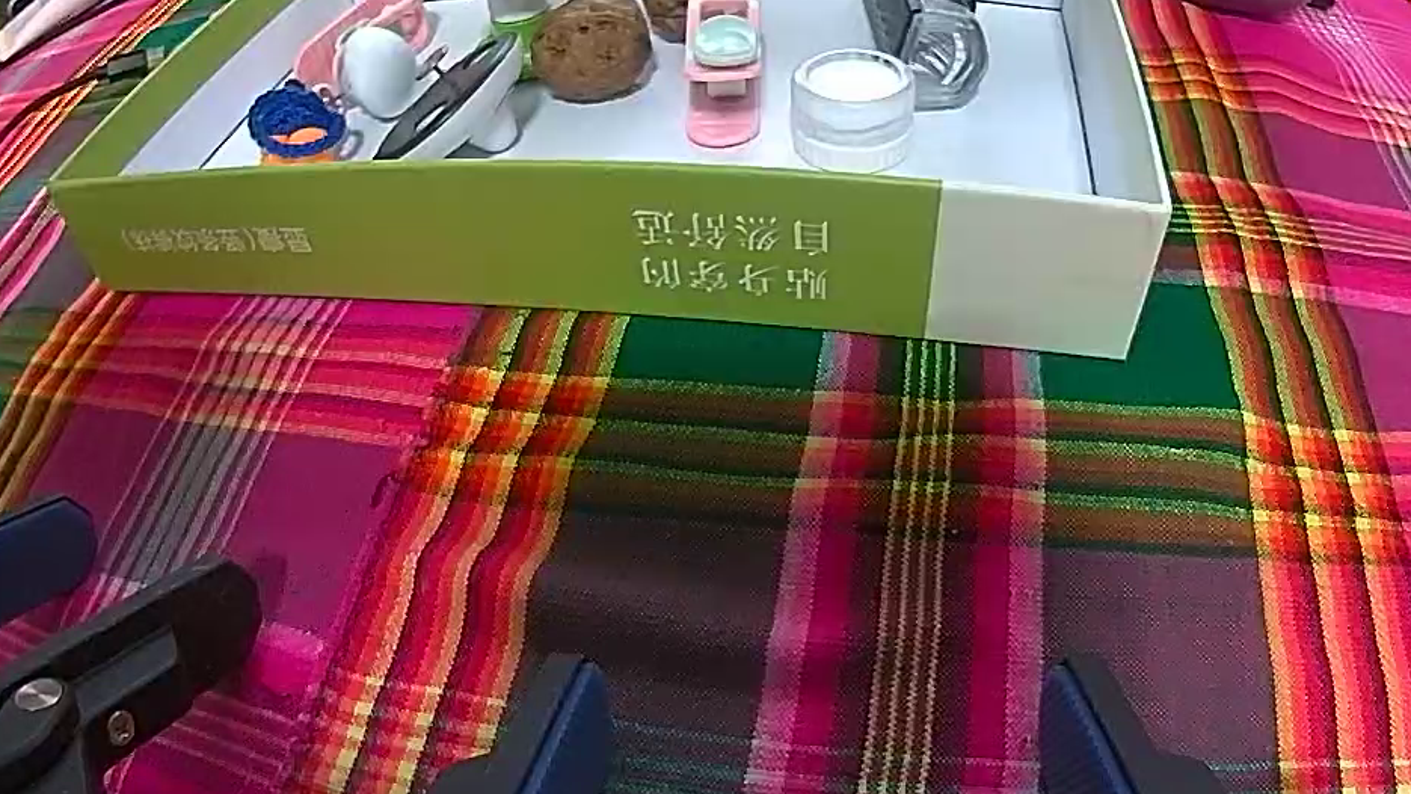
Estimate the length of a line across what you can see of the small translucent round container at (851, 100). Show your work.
Actual span: about 2.7 cm
Edge pixels: (791, 110), (915, 110)
Span in the image = 915 - 791 = 124 px
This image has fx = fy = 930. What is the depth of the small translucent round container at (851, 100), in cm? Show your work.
Depth = focal length * actual span / span in the image = 930 * 2.7 / 124 = 20.2 cm
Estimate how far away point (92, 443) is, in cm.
15.5
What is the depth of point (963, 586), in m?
0.136
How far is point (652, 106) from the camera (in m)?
0.216
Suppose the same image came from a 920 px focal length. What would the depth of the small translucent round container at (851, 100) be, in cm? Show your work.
Depth = focal length * actual span / span in the image = 920 * 2.7 / 124 = 20.0 cm
